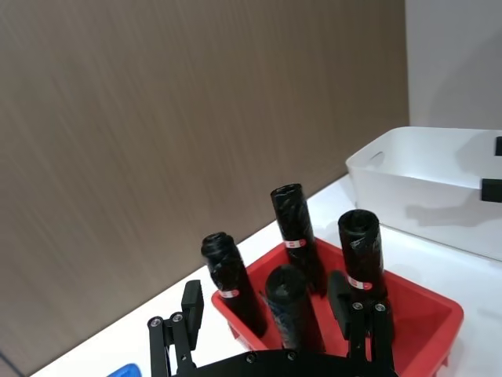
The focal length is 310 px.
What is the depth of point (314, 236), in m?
0.447
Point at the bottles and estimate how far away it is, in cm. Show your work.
Pixel: (292, 310)
Endpoints: (273, 316), (311, 305)
Size in the image = sqrt((311 - 273)^2 + (316 - 305)^2) = 40 px
Physical size: about 3.7 cm
Distance = focal length * physical size / size in the image = 310 * 3.7 / 40 = 28.7 cm
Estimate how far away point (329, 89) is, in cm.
67.4
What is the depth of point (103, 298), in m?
0.505
